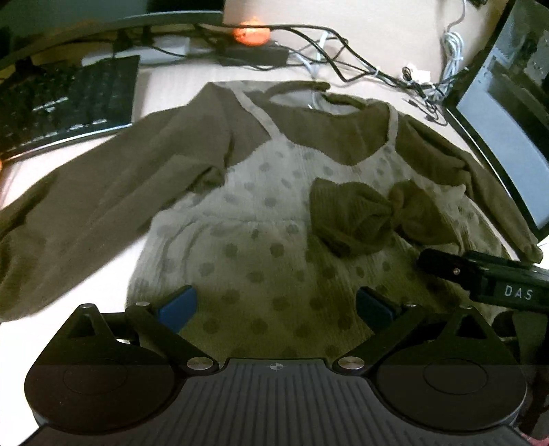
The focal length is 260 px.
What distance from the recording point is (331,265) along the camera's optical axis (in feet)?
0.56

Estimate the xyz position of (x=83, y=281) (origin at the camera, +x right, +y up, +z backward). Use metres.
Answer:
(-0.132, -0.037, -0.137)

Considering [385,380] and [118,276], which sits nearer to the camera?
[385,380]

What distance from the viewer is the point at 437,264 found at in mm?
166

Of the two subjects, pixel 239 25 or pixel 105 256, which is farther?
pixel 239 25

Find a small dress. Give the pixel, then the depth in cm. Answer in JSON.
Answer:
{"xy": [260, 213], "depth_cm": 18.5}

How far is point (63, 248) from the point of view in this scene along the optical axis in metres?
0.14

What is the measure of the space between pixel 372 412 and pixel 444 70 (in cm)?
65.2

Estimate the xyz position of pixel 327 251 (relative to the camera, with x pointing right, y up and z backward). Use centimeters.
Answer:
(3.7, -1.7, -17.7)

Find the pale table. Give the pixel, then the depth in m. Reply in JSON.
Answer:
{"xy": [178, 85], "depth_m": 0.279}

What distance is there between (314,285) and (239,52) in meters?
0.34

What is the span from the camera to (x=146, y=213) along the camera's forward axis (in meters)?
0.17

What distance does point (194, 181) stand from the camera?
184 millimetres

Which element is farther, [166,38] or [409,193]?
[166,38]

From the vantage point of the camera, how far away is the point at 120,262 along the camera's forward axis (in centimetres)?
15.2

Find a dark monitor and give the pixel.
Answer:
[507, 120]

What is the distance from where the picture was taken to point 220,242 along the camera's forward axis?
0.16 metres

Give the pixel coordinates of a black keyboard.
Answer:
[69,100]

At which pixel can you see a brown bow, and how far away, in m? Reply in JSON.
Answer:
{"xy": [360, 215], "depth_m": 0.193}

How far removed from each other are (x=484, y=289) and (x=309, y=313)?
0.13 metres

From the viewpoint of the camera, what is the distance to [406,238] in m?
0.20

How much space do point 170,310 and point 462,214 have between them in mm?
299
